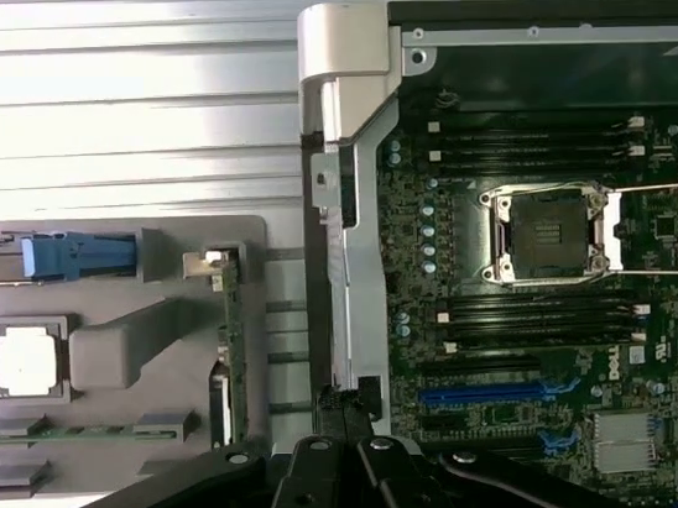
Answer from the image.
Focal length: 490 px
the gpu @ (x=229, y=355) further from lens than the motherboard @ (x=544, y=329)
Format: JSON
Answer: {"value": false}
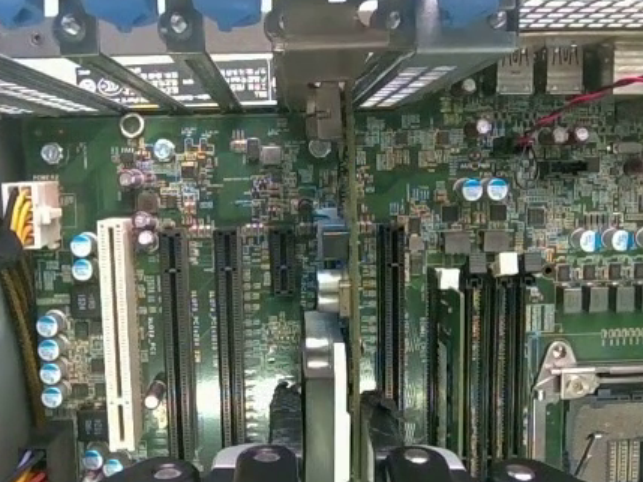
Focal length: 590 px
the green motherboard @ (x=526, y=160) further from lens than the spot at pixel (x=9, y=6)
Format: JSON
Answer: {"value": true}
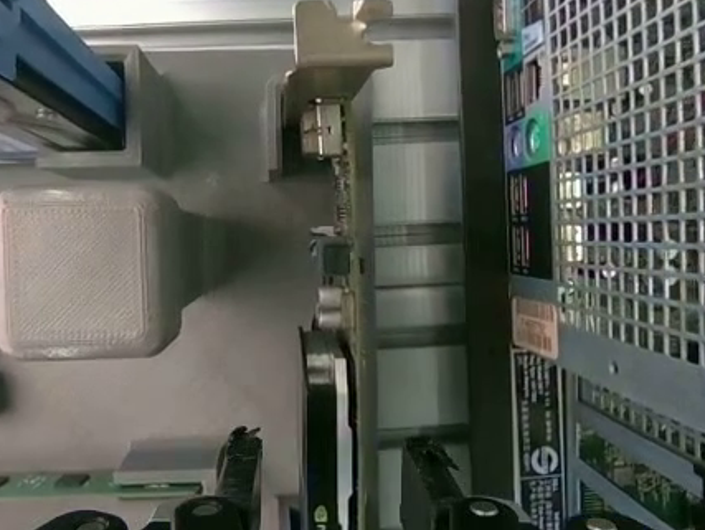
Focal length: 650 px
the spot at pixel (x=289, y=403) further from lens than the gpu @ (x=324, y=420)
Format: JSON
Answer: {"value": true}
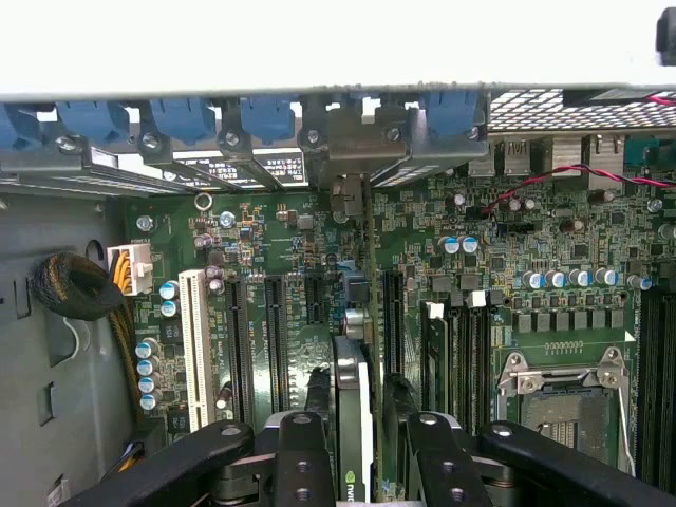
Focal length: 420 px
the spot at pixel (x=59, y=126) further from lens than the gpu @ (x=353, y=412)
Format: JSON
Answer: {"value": false}
